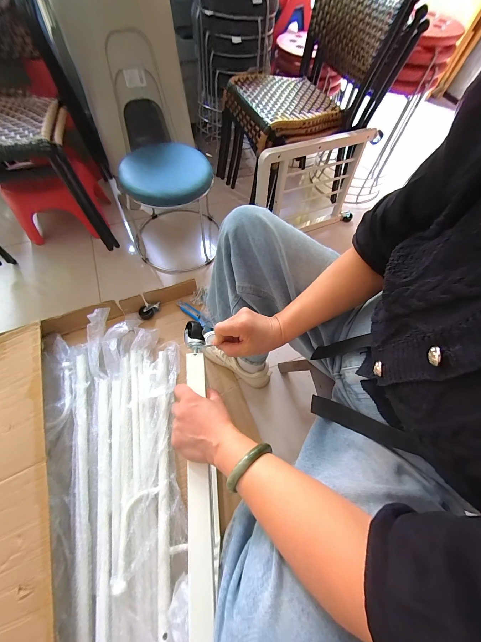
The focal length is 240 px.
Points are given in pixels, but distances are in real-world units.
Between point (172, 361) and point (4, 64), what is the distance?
1.065m

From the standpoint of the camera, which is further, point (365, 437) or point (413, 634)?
point (365, 437)

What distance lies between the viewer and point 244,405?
731 mm

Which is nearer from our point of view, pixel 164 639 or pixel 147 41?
pixel 164 639

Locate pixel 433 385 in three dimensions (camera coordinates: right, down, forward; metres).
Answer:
(0.162, 0.054, 0.201)

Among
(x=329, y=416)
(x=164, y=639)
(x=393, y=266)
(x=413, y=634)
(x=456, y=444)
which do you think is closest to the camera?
(x=413, y=634)

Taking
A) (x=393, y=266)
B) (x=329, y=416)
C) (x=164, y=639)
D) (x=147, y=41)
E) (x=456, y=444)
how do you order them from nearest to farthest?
(x=456, y=444), (x=393, y=266), (x=329, y=416), (x=164, y=639), (x=147, y=41)

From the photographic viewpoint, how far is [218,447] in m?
0.310

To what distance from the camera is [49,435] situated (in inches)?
24.06

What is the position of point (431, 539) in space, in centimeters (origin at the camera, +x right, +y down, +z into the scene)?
(12.5, 14.3, 15.8)

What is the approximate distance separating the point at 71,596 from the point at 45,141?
1.027 m

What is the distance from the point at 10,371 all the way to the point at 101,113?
96.4 centimetres

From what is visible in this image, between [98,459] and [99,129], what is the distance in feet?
3.864

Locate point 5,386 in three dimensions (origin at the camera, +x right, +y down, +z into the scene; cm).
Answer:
(-61.5, 17.1, 62.7)

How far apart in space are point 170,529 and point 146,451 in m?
0.177

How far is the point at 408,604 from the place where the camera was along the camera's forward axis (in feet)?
0.461

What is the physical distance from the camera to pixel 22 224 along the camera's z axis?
89.8 cm

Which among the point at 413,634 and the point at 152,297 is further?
the point at 152,297

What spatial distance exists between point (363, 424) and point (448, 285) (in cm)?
22.4

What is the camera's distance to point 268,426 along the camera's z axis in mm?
717

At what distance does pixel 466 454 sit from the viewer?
178 mm

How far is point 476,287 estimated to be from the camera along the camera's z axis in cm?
18.2

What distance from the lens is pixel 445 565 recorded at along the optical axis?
14.3cm
